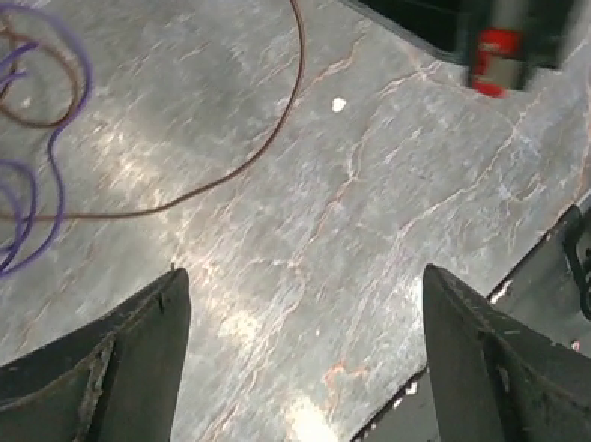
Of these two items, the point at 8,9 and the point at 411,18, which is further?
the point at 8,9

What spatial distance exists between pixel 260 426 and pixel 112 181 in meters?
0.132

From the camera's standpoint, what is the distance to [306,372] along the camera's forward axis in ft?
0.937

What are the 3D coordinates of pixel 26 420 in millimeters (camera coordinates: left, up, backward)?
(30, -22, -66)

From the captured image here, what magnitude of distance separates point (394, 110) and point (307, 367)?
13.5 centimetres

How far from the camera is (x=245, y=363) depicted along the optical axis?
0.268 meters

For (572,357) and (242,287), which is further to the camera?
(242,287)

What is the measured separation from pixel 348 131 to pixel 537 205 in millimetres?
155

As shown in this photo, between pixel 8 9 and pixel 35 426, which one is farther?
pixel 8 9

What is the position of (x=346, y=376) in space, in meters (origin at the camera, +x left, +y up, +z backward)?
(-0.026, -0.079, -0.299)

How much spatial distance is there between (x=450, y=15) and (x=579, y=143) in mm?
272

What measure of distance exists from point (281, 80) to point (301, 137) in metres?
0.027

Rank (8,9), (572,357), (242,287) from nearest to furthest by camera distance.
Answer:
(572,357)
(8,9)
(242,287)

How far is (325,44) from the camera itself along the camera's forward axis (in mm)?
273

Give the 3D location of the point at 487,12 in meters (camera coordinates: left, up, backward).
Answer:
(-0.043, 0.046, -0.128)

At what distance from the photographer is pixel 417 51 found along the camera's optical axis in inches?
11.88

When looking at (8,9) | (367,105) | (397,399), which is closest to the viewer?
(8,9)

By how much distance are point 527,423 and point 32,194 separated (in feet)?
0.622

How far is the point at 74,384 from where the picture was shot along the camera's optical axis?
0.082 metres

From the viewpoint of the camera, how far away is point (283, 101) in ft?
0.868

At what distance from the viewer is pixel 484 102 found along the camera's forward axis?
1.090 ft

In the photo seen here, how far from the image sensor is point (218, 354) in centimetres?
26.0

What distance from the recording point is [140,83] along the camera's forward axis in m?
0.231
